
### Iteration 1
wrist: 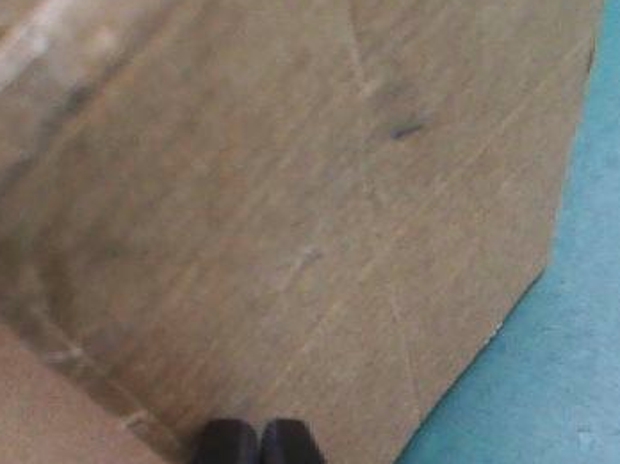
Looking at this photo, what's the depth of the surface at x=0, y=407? Roughly 27.8 cm.

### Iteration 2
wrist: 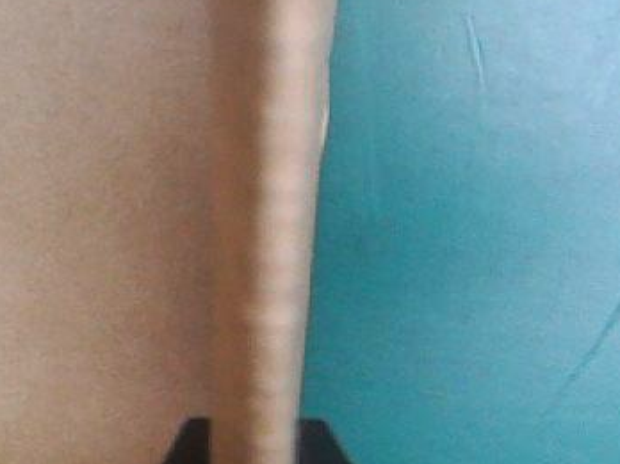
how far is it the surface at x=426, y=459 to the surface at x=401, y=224 Roughly 4.8 cm.
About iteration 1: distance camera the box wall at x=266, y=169 Roughly 9.9 cm.
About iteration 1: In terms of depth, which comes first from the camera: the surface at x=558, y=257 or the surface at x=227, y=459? The surface at x=227, y=459.
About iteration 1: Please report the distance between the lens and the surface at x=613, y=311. Roughly 23.2 cm.
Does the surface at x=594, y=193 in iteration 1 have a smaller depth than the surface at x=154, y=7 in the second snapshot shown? No.
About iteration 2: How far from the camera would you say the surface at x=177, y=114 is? Roughly 15.5 cm.
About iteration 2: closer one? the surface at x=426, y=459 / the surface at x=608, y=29 The surface at x=608, y=29.
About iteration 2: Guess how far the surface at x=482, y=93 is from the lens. Roughly 15.6 cm.
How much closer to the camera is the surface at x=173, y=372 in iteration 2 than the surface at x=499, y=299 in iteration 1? 5.1 cm.
